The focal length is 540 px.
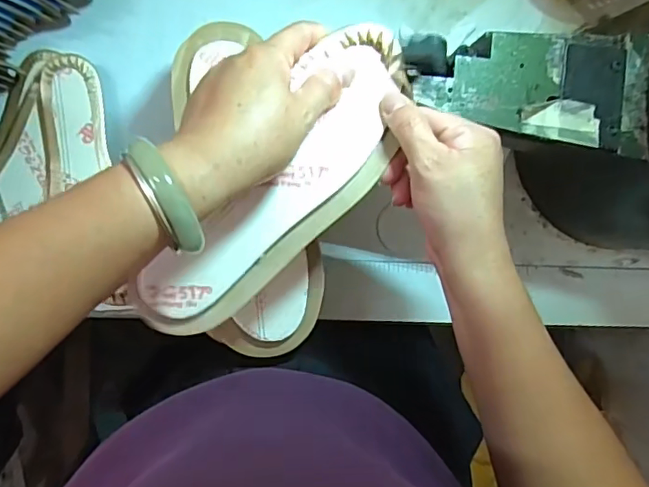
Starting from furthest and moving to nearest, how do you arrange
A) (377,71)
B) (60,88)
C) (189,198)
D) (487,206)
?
(60,88) > (377,71) > (487,206) > (189,198)

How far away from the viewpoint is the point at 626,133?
14.90 inches

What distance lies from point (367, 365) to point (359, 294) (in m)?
0.07

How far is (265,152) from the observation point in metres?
0.29

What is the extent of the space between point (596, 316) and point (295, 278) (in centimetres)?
35.2

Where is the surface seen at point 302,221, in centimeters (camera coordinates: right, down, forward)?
(-1.4, -1.5, 34.9)

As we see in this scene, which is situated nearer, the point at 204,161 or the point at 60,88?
the point at 204,161

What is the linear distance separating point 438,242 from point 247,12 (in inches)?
13.39

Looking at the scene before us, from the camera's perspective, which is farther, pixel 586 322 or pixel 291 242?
pixel 586 322

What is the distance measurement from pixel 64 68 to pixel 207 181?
0.31 m

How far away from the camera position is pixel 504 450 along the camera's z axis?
0.34 meters

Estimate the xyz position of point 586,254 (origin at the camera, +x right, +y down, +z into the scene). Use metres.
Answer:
(0.284, 0.012, 0.581)

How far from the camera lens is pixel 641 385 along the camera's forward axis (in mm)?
1098

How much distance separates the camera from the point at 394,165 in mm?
356

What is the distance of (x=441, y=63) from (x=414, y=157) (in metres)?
0.09

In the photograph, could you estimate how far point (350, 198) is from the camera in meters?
0.35

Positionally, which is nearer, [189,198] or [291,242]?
[189,198]

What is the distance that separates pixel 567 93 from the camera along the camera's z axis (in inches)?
14.74

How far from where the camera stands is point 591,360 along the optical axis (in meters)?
1.28

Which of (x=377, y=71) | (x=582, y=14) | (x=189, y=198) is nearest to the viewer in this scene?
(x=189, y=198)

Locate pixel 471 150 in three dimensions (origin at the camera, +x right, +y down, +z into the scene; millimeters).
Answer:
(89, -56, 326)

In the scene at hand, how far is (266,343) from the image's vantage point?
42.8cm

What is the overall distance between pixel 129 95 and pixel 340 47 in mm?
265
